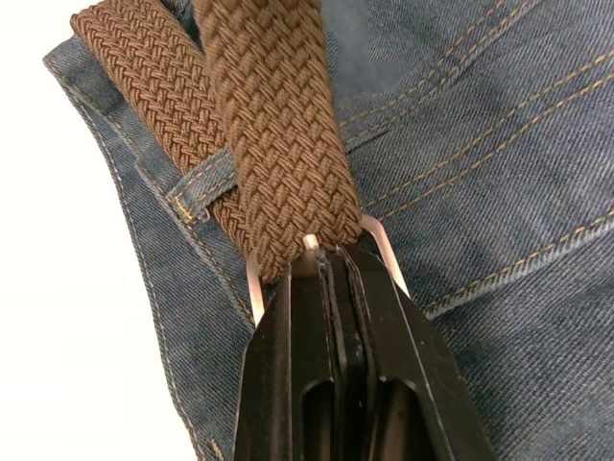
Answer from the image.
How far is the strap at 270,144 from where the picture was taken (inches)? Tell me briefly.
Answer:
The strap at 270,144 sits about 3.5 inches away.
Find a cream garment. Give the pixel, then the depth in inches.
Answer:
I don't see any cream garment in this image.
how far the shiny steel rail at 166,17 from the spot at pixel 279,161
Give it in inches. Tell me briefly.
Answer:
I can't tell, because I don't see any shiny steel rail.
